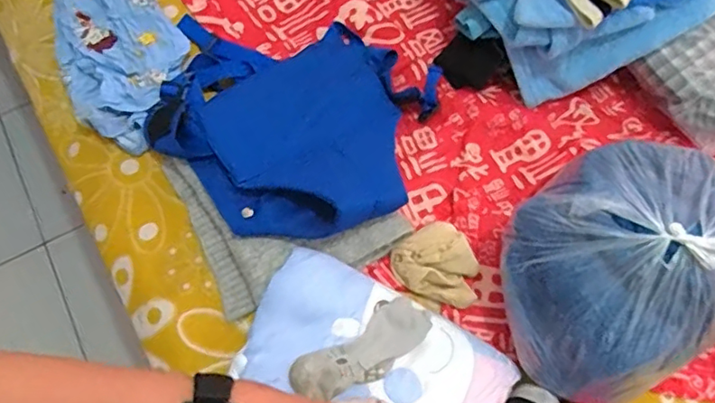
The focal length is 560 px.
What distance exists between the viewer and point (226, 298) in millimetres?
674

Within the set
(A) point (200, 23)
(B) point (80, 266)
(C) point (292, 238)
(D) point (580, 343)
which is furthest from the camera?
(B) point (80, 266)

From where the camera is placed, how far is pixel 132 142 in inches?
29.35

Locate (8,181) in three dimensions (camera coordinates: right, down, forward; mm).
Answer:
(-942, -55, 1525)

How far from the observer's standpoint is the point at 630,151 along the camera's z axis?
568 millimetres

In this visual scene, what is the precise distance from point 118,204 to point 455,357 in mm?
465

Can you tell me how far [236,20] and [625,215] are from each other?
593 mm

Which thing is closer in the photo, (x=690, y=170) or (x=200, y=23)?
(x=690, y=170)

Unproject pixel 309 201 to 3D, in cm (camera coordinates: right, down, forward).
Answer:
(-5.4, -0.1, 63.1)

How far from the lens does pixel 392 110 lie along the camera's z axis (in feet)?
2.355

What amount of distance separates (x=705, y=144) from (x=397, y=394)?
18.84 inches

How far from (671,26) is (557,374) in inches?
17.02

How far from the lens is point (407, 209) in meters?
0.718

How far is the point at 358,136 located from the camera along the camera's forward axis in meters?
0.690

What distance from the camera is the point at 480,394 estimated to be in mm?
591

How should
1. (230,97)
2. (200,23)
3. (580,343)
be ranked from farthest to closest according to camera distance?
(200,23), (230,97), (580,343)

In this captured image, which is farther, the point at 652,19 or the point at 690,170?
the point at 652,19

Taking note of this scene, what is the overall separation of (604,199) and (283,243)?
342 mm

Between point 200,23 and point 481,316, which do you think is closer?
point 481,316

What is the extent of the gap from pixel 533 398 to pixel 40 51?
0.787 m

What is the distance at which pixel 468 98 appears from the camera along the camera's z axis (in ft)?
2.485

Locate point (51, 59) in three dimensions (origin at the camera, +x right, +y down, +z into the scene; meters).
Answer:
(-0.427, -0.199, 0.790)

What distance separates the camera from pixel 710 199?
1.739 feet
